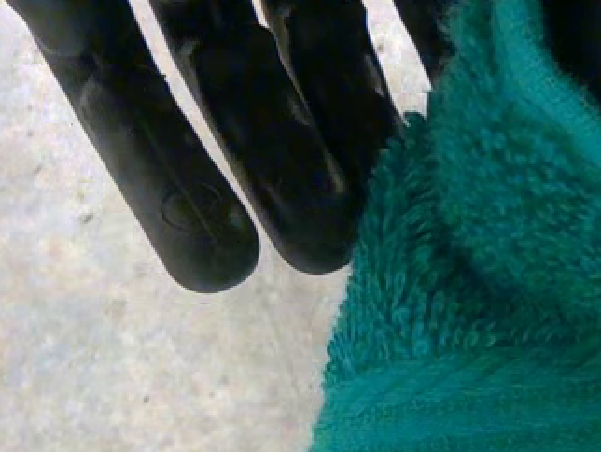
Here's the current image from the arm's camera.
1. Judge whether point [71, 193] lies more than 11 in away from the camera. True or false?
True
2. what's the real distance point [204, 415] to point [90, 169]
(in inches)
10 in
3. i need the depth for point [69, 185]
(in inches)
27 in
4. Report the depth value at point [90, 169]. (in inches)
28 in
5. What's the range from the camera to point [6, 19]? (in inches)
28 in
